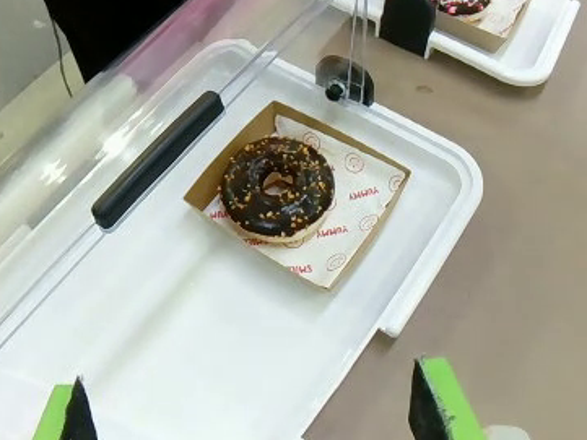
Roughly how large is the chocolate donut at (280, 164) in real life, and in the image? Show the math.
Actual size ≈ 8.9 cm
Edge pixels: (233, 158), (320, 219)
Size in pixels = √((320 − 233)² + (219 − 158)²) = 106 px
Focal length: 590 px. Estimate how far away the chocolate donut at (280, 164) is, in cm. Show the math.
Depth = focal length × actual size ÷ size in pixels = 590 × 8.9 ÷ 106 = 49.5 cm
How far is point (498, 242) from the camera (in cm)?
46.6
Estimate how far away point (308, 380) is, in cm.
41.9
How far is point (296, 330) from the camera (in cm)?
44.1
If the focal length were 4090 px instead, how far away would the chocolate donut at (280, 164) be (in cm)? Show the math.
Depth = focal length × actual size ÷ size in pixels = 4090 × 8.9 ÷ 106 = 343.4 cm
